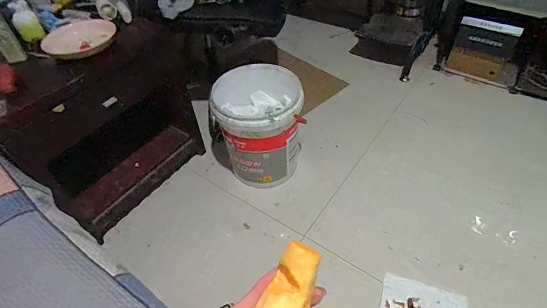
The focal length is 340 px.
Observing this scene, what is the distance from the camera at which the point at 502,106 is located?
178.6 centimetres

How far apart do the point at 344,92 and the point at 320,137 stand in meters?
0.298

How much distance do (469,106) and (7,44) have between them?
6.553 feet

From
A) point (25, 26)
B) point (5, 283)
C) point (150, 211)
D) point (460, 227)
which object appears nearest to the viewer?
point (5, 283)

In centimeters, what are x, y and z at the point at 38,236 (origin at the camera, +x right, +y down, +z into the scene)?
(-51.1, 17.9, 72.9)

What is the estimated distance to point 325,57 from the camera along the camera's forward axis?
2051 mm

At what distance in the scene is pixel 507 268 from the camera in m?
1.071

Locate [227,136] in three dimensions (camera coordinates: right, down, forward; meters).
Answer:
(-0.164, -0.060, 1.191)

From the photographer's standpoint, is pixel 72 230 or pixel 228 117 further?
pixel 228 117

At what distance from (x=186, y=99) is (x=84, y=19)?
0.452 metres

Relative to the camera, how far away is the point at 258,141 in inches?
44.94

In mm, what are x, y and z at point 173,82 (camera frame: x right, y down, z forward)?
(-396, -284, 1334)

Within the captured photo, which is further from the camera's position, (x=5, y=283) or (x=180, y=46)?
(x=180, y=46)

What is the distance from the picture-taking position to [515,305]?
1018mm

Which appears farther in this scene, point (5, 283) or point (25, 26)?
point (25, 26)

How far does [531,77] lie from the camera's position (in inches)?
65.65

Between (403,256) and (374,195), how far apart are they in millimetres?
243

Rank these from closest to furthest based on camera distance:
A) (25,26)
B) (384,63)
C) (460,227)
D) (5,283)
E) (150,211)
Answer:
1. (5,283)
2. (25,26)
3. (460,227)
4. (150,211)
5. (384,63)

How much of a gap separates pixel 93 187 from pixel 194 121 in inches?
18.27

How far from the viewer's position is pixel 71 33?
3.307ft

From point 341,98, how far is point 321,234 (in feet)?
2.317

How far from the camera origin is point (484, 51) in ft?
5.513

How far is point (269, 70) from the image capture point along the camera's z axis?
127.5 cm
